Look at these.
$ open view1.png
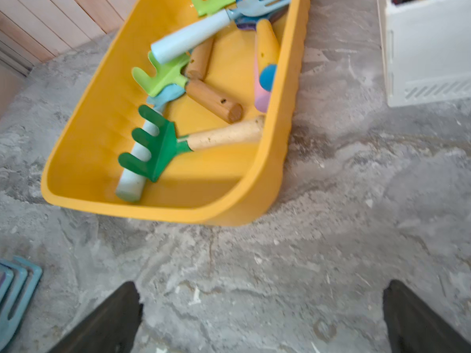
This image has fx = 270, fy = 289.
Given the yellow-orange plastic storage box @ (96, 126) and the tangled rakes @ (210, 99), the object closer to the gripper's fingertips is the tangled rakes.
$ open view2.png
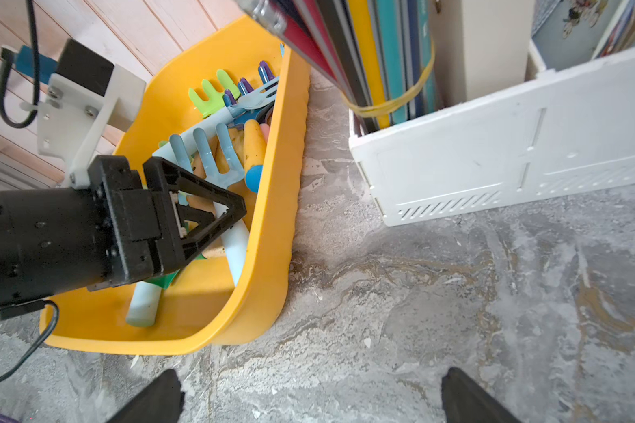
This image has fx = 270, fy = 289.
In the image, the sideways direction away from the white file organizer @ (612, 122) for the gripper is left.
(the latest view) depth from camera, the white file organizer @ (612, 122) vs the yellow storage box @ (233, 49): closer
